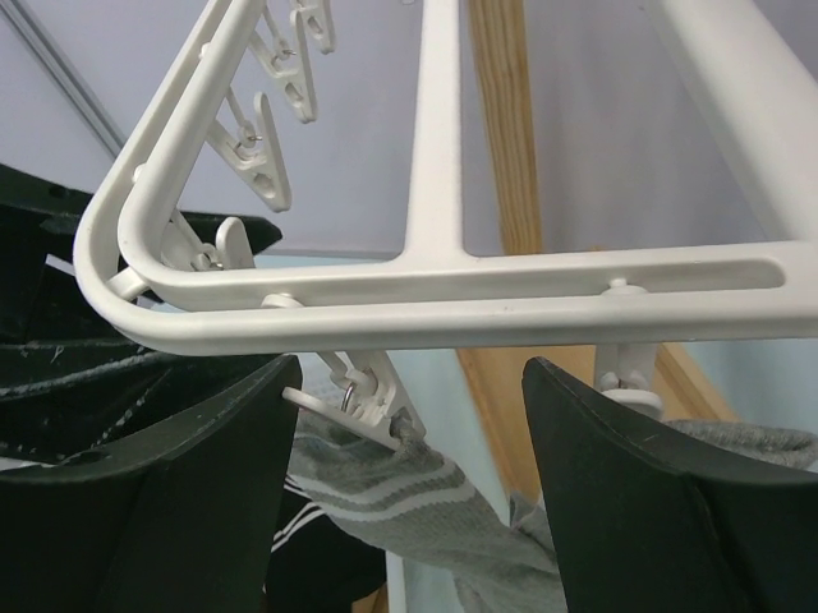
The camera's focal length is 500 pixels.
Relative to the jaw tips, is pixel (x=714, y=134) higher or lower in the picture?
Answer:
higher
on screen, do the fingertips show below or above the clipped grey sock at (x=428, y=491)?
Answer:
above
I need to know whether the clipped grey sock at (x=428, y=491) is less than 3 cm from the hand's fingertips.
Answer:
no
